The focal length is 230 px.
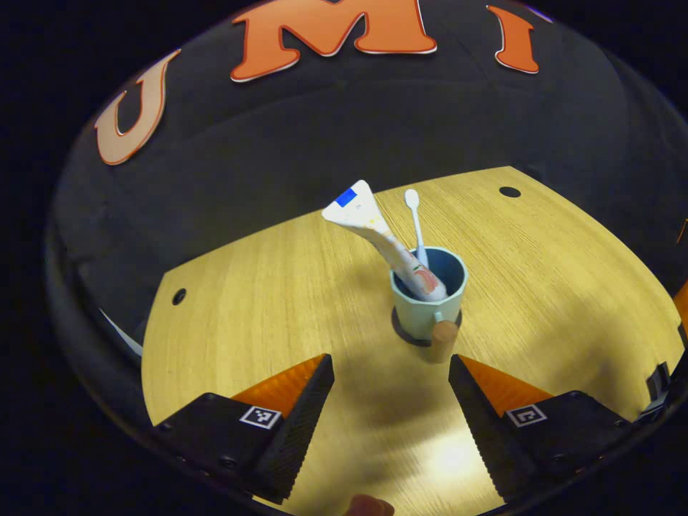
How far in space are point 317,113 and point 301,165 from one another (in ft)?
0.420

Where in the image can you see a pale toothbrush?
(416, 215)

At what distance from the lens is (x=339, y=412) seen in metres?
0.210

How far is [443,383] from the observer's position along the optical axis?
0.200m

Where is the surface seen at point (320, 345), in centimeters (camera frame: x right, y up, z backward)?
(-3.4, -12.8, -27.9)

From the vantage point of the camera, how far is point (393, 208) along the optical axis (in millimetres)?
460

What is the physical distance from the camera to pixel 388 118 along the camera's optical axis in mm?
368

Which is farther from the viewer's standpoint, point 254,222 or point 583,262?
point 254,222

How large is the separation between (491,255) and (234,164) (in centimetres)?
50.6

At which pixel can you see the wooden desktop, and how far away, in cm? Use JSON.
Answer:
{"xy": [274, 308], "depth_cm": 34.9}

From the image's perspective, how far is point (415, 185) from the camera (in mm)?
506

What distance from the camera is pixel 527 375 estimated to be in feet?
0.550

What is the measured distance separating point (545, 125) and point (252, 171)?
0.679m

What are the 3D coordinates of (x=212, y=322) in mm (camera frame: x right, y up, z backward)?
(-255, -132, -371)

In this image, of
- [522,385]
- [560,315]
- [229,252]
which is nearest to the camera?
[522,385]

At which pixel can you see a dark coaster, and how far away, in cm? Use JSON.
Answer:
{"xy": [404, 337], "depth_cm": 25.2}

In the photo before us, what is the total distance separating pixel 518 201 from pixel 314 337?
49.0 cm

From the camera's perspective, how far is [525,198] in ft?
1.226

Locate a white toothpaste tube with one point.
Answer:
[379, 233]

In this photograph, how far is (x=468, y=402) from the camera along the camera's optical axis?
84mm

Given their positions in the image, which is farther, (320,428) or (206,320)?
(206,320)

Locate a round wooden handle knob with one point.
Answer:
(444, 332)
